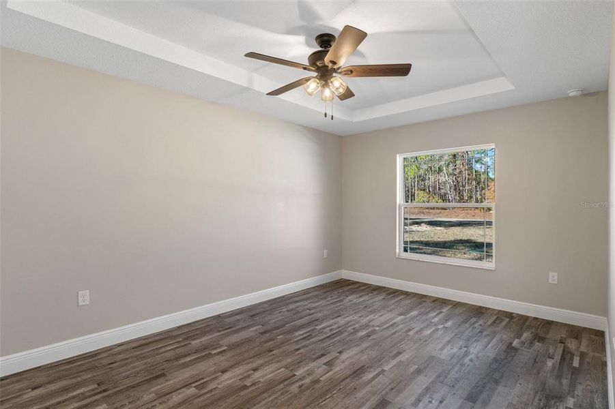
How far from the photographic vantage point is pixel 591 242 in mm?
3293

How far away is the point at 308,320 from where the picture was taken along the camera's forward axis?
11.6ft

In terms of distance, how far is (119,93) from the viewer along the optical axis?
2979 millimetres

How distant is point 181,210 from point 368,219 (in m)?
2.85

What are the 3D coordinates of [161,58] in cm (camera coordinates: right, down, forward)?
(-117, -117, 263)

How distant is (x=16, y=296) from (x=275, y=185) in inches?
109

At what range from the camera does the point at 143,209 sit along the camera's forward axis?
3.14 meters

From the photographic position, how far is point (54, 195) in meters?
2.62

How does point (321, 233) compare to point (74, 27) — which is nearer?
point (74, 27)

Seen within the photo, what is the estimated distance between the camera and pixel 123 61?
2648 mm

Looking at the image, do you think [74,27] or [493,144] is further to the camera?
[493,144]

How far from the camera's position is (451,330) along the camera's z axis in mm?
3242

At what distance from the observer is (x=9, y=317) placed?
7.93 feet

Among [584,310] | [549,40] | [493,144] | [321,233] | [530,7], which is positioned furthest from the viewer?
[321,233]

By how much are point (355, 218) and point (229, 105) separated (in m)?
2.64

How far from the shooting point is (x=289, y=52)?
9.29ft

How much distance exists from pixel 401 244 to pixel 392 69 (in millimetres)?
3086

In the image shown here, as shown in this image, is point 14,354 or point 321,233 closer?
point 14,354

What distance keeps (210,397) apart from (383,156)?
3877 millimetres

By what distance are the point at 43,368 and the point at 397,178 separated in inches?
173

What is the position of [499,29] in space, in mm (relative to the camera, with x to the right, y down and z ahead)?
(1262, -1148, 2146)

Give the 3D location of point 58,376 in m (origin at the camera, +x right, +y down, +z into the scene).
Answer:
(-1.81, 1.25, 2.38)

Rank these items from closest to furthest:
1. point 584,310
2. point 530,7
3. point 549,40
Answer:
point 530,7, point 549,40, point 584,310
